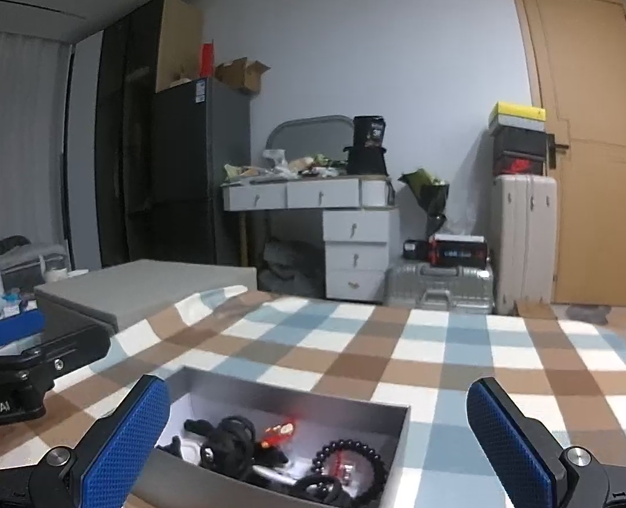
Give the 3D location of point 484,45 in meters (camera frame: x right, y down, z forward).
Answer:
(1.044, -1.309, 1.754)

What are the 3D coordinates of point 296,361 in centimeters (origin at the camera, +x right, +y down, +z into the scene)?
(-2.0, 12.9, 41.8)

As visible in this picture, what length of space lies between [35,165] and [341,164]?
2.738 m

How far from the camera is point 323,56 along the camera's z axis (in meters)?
2.141

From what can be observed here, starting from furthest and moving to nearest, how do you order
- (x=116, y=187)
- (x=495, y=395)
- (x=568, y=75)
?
(x=116, y=187) → (x=568, y=75) → (x=495, y=395)

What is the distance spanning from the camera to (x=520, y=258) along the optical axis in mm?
1440

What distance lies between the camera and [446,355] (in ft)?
1.346

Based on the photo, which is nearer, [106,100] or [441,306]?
[441,306]

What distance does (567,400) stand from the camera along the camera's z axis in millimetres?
269

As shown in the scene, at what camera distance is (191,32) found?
2339 mm

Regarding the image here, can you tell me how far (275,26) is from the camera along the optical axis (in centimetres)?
222.2

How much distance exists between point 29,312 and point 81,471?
0.222 m

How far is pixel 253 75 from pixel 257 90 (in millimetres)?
115

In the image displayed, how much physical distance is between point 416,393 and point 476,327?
22.0 cm

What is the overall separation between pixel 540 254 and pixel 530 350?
1.273 metres

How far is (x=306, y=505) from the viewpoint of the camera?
12.8 cm

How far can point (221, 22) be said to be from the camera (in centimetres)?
237.5

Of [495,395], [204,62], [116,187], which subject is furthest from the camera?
[116,187]

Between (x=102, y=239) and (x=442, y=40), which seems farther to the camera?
(x=102, y=239)

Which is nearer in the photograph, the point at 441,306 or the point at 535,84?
the point at 441,306

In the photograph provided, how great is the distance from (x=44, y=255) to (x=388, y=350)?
176.0 cm

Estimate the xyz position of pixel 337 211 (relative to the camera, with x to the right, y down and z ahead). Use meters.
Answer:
(0.125, -0.215, 1.792)

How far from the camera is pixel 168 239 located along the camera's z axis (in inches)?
87.25
